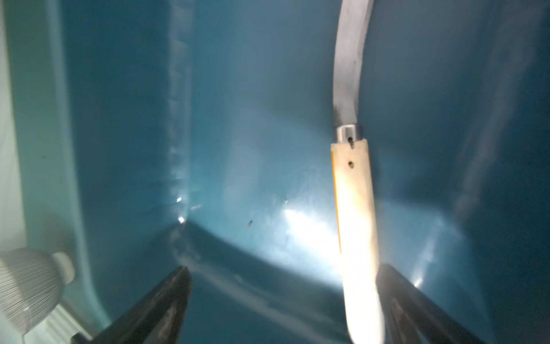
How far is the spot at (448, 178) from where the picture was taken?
The spot at (448, 178) sits about 0.111 m away.
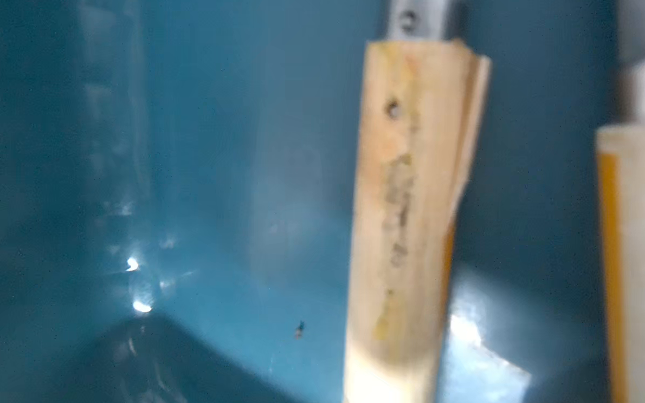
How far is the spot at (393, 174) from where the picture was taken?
The spot at (393, 174) sits about 0.071 m away.
